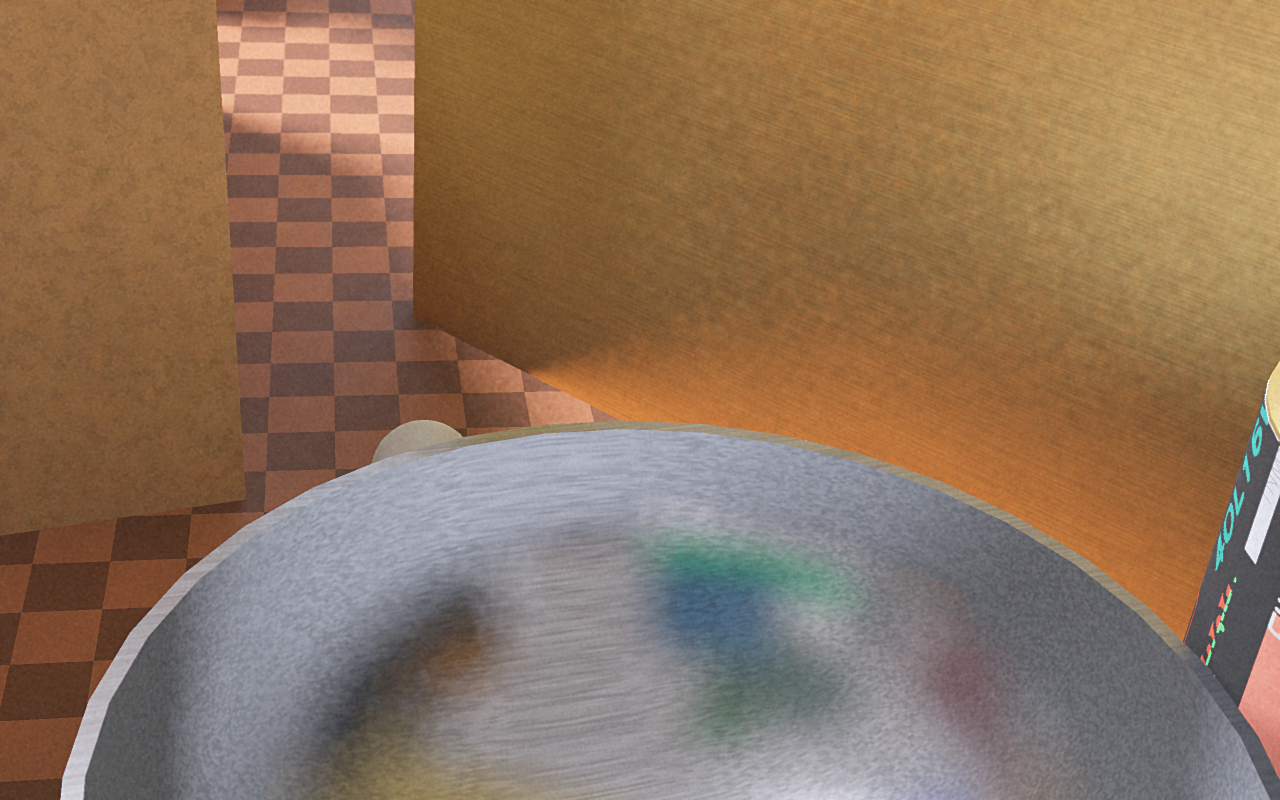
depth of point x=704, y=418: 41.9 cm
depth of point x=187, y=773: 27.1 cm
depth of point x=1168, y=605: 35.6 cm
